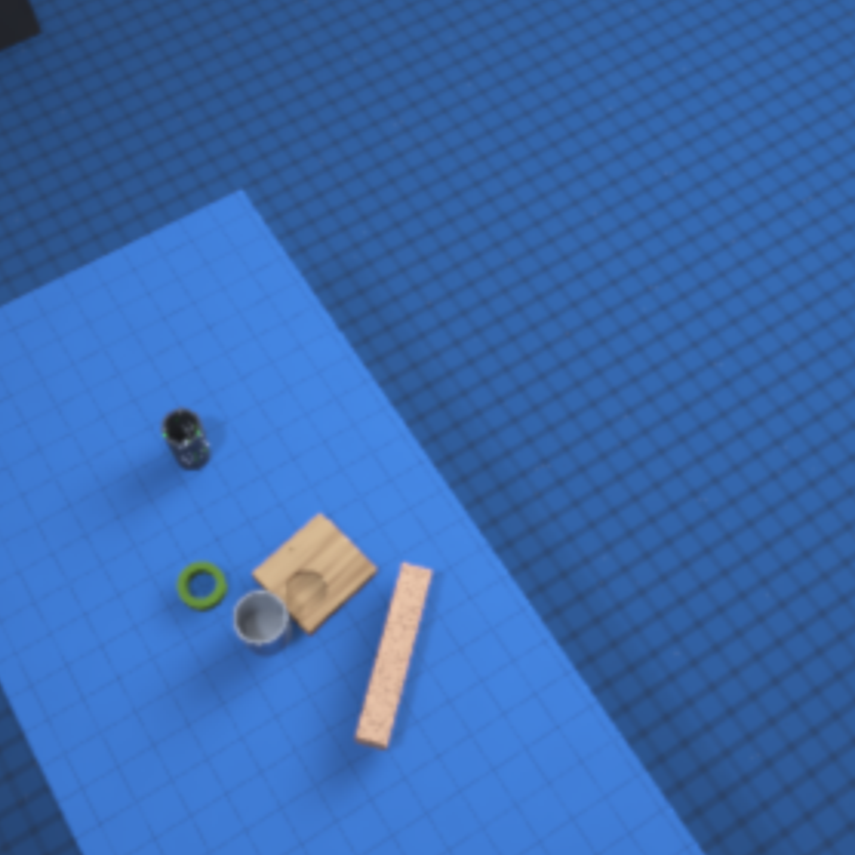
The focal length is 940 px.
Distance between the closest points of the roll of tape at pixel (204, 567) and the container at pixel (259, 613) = 3.3 cm
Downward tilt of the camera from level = 64°
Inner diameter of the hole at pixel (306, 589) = 4.3 cm
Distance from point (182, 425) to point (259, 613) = 21.9 cm
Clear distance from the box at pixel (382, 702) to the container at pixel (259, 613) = 9.2 cm
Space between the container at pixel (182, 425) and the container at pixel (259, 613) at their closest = 17.2 cm
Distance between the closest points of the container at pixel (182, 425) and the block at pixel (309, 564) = 13.3 cm
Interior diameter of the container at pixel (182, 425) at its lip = 3.6 cm
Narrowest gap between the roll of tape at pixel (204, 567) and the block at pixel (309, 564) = 2.9 cm
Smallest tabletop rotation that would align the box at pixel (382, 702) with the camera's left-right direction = 76°
